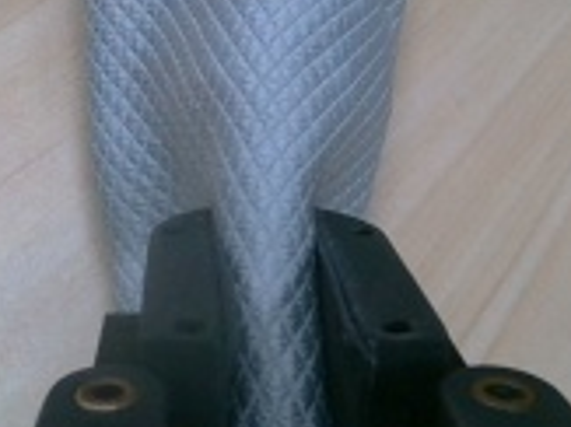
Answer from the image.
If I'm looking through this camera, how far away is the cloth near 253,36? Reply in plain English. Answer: It's about 9.8 centimeters away.
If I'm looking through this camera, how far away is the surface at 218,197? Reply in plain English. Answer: It's about 9.1 centimeters away.
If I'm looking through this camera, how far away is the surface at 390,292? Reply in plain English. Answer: It's about 7.7 centimeters away.
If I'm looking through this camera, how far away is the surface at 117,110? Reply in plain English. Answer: It's about 10.7 centimeters away.
